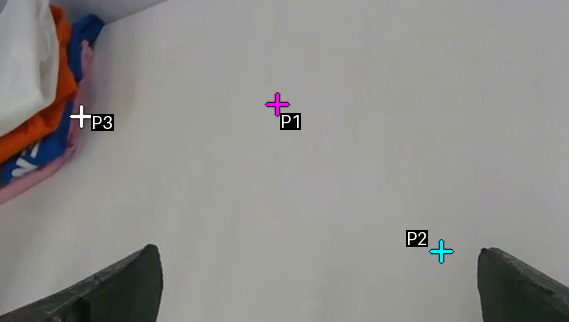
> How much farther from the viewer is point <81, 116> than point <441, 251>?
0.338 meters
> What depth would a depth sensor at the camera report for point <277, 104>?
0.480 meters
